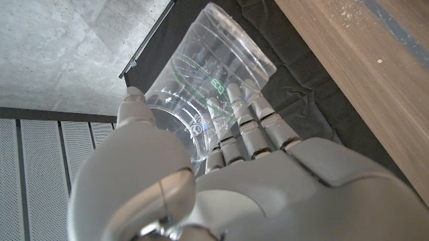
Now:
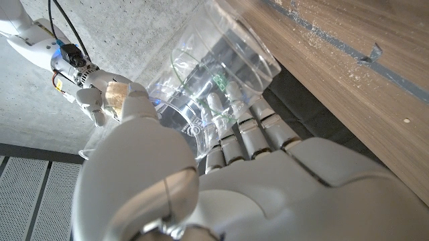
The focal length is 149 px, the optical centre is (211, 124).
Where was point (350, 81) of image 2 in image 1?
[341, 20]
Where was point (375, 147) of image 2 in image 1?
[346, 87]
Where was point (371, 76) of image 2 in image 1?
[362, 14]
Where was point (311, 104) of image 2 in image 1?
[297, 46]
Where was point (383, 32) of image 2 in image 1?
out of view
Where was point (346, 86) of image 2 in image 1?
[335, 26]
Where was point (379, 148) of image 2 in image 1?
[349, 88]
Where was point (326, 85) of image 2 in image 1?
[316, 24]
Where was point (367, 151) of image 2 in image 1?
[339, 91]
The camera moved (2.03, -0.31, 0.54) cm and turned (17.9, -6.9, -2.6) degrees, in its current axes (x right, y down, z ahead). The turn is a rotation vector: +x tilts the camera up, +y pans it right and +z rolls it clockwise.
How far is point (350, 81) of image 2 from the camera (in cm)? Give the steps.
In image 1: (341, 20)
Lens distortion: small, but non-square pixels can throw off triangulation
Depth: about 28.1 cm
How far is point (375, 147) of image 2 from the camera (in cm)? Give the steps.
In image 1: (346, 87)
Lens distortion: small
Without the rotation = (346, 87) rotated by (-17.9, 6.9, 2.6) degrees = (380, 140)
Shift in y = 140 - 147 = -7 px, too small to triangulate
Depth: about 35.3 cm
